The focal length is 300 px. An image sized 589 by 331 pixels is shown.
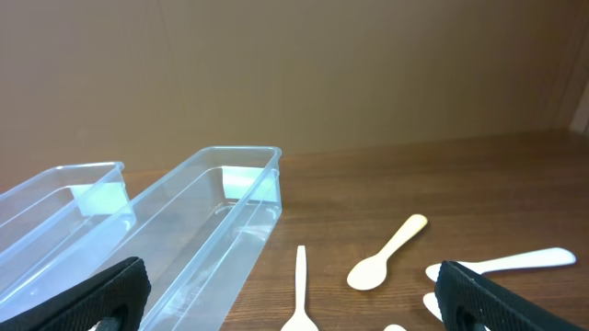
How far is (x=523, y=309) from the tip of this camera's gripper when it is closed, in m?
0.059

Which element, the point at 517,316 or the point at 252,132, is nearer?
the point at 517,316

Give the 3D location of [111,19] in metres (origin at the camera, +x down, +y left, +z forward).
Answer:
(-0.247, 0.307, 0.505)

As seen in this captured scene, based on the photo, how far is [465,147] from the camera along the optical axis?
57.2 cm

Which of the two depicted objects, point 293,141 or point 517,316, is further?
point 293,141

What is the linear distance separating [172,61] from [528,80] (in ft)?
2.190

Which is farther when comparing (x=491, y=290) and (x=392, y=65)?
(x=392, y=65)

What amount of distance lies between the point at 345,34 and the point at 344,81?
8.2 cm

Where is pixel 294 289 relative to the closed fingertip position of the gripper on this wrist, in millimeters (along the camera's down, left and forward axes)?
(97, -3, 219)

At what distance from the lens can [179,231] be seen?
0.396m

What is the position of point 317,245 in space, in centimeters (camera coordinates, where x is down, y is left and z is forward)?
(10.1, -3.1, 37.1)

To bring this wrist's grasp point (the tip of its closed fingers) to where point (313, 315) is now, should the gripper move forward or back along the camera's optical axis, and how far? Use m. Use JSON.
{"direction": "forward", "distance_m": 0.189}

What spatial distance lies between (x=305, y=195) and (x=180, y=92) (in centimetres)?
31.0

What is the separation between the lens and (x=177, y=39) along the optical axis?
20.52 inches

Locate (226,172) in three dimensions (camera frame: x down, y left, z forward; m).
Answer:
(0.012, 0.100, 0.459)

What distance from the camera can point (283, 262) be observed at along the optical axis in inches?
13.79

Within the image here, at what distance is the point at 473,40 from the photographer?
0.529m

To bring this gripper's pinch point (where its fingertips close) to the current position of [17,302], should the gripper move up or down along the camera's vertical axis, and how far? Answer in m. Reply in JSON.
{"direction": "down", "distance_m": 0.069}

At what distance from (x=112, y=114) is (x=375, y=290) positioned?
567 millimetres

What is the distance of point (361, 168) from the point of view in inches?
21.26

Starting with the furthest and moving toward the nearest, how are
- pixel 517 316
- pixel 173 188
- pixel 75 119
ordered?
1. pixel 75 119
2. pixel 173 188
3. pixel 517 316

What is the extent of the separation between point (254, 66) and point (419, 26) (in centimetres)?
29.8

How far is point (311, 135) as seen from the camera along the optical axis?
2.004ft

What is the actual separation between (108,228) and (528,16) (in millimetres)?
707

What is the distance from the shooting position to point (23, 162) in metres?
0.632

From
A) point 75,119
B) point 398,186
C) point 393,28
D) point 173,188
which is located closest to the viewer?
point 173,188

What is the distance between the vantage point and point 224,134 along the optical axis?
0.608 metres
